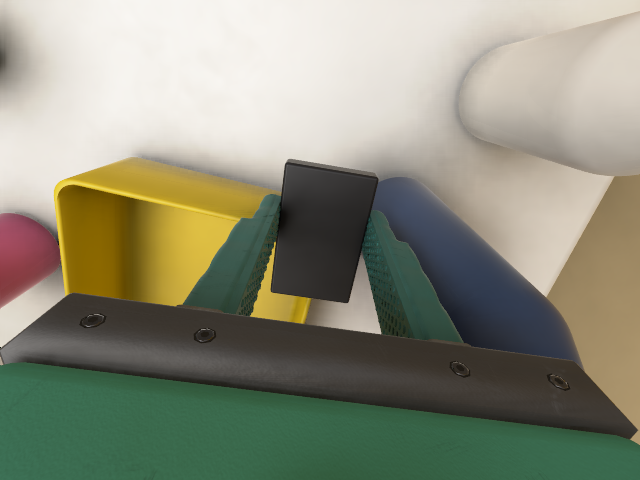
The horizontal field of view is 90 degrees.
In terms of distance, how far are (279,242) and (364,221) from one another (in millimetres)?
55

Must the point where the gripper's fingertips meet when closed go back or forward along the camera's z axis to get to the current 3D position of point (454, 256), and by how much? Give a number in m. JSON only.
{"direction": "back", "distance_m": 0.047}

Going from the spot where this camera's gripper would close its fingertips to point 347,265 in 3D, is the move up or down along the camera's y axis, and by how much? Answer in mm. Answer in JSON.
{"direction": "down", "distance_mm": 30}

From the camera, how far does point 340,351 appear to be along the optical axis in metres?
0.072

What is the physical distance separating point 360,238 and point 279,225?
5.1cm

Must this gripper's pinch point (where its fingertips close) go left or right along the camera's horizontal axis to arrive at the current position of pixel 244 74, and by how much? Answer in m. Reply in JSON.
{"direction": "left", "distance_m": 0.060}

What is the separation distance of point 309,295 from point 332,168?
0.087m

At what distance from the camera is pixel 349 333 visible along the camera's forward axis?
0.078 m

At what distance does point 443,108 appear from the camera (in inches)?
9.94

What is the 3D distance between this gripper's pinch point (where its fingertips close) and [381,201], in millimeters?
56

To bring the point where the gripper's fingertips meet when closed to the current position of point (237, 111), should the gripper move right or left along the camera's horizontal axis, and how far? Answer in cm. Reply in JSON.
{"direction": "left", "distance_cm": 6.8}

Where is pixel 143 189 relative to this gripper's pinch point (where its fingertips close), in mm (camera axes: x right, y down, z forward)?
(-119, -20, 3)

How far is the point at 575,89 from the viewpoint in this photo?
0.133 m

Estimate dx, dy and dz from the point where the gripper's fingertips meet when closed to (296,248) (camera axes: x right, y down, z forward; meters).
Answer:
(-0.017, 0.019, -0.006)

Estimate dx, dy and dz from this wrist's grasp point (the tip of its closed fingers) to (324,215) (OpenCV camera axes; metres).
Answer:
(0.001, -0.002, -0.016)

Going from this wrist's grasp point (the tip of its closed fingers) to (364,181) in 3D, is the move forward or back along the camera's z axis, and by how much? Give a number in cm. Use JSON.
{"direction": "back", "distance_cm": 2.5}

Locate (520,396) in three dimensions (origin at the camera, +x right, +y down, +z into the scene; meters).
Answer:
(0.044, 0.034, 0.069)

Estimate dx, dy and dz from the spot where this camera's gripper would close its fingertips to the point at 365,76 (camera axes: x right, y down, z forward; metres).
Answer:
(0.033, -0.112, 0.036)

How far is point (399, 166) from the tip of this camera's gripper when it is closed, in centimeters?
10.5

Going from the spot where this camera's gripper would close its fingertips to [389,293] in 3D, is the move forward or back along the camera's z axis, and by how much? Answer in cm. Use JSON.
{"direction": "back", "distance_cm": 7.7}
